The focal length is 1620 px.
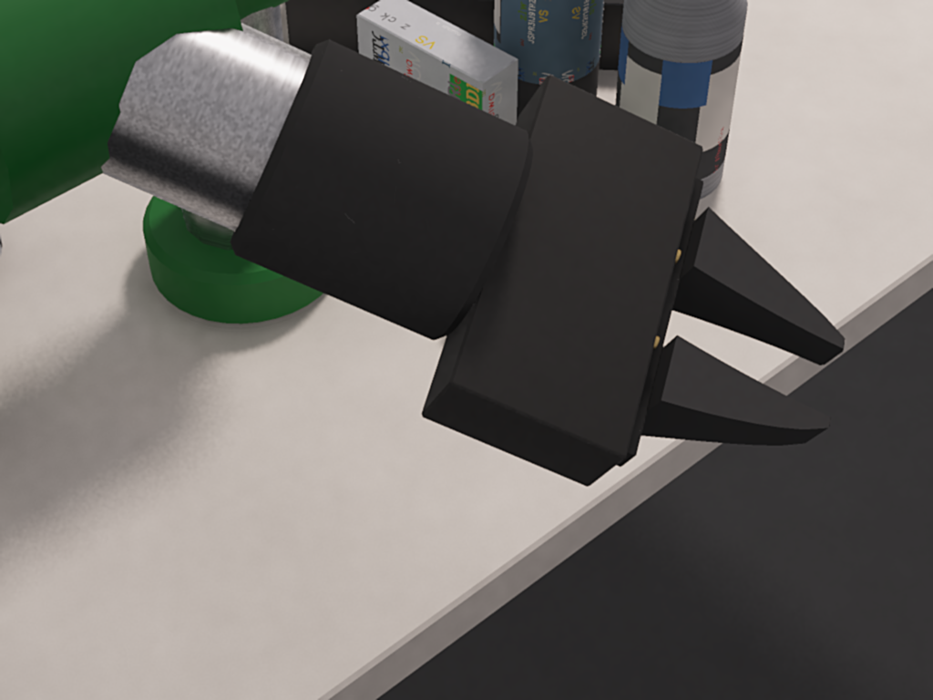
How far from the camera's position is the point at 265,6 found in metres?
0.720

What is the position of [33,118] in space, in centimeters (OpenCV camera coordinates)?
(-12.1, -6.5, 45.3)

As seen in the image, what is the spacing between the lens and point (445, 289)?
1.601ft

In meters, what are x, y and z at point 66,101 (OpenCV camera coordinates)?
(-0.113, -0.070, 0.458)

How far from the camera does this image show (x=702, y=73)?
823mm

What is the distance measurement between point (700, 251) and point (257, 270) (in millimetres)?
326

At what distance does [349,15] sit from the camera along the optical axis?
95.2 cm

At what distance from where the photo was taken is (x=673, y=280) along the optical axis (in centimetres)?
53.1

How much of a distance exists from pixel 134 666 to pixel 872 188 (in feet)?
1.568

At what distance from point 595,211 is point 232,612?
280 millimetres

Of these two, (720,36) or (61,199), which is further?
(61,199)

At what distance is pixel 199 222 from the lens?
804mm

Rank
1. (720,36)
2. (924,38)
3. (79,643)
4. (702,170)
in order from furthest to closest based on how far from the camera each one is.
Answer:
(924,38) → (702,170) → (720,36) → (79,643)

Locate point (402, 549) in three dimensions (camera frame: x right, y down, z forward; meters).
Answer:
(-0.029, 0.089, 0.725)

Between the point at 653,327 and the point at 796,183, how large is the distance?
0.416m

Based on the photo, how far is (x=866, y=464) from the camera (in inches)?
63.59

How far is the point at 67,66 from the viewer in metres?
0.456

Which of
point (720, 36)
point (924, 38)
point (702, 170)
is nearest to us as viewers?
point (720, 36)

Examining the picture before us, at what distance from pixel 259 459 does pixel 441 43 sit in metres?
0.254

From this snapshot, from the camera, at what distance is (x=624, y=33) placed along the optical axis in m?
0.834

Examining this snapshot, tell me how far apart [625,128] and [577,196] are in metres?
0.035

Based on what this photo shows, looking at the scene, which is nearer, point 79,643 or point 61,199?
point 79,643
